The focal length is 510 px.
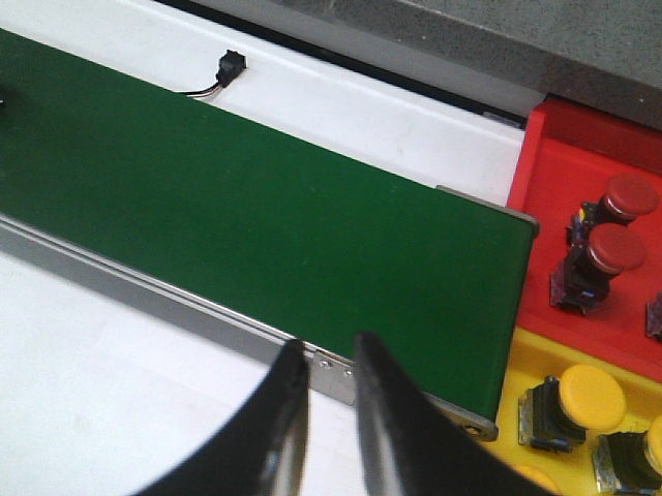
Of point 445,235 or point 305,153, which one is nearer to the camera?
point 445,235

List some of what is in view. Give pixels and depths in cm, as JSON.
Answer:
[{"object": "red tray", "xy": [559, 176], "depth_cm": 48.3}, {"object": "yellow tray", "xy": [528, 360], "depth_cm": 36.9}]

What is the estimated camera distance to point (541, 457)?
1.141 ft

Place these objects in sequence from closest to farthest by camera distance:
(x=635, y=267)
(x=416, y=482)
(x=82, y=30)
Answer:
(x=416, y=482) → (x=635, y=267) → (x=82, y=30)

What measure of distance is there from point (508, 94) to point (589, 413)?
1.033 feet

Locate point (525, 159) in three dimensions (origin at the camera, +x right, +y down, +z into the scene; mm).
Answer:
(175, -68, 451)

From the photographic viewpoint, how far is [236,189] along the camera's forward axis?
363 mm

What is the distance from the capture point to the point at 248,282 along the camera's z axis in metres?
0.325

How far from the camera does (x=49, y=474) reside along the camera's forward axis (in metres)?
0.320

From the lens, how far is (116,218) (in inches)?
13.48

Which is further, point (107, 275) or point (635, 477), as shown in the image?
point (107, 275)

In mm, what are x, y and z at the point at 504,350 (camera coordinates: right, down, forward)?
(109, 71, 317)

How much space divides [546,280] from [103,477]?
0.355 m

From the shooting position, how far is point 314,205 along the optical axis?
36.2 cm

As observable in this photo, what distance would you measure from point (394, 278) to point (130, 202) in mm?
187

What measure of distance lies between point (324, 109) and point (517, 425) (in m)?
0.327

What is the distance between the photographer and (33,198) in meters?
0.346

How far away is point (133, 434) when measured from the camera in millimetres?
336
